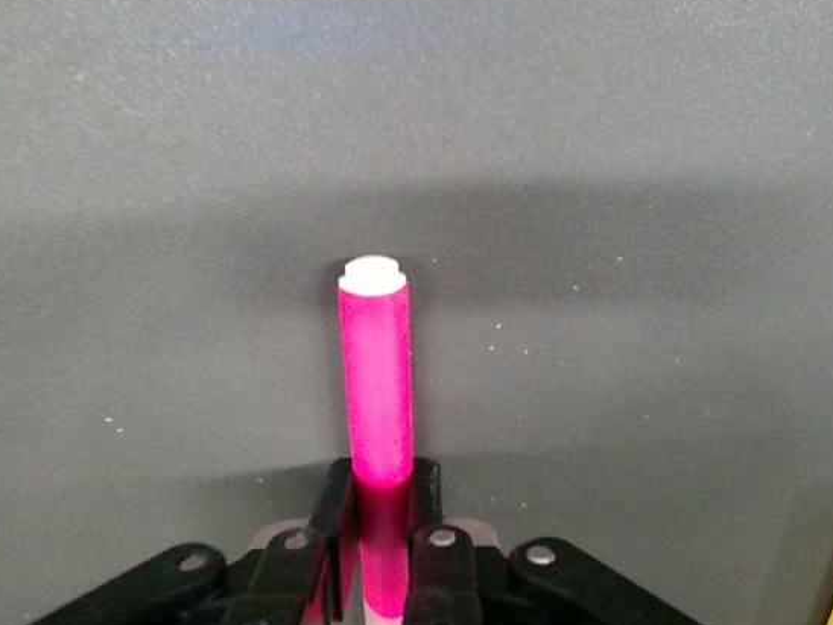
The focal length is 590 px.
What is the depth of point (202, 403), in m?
0.15
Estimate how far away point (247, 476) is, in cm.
15.9
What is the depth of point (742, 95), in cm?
13.7
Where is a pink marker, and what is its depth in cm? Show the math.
Position in the image: (379, 385)
Edges: (351, 458), (413, 454)
Span in the image = √((413 - 351)² + (458 - 454)²) = 62 px
Actual span ≈ 1.5 cm
Depth = focal length × actual span / span in the image = 590 × 1.5 / 62 = 14.3 cm
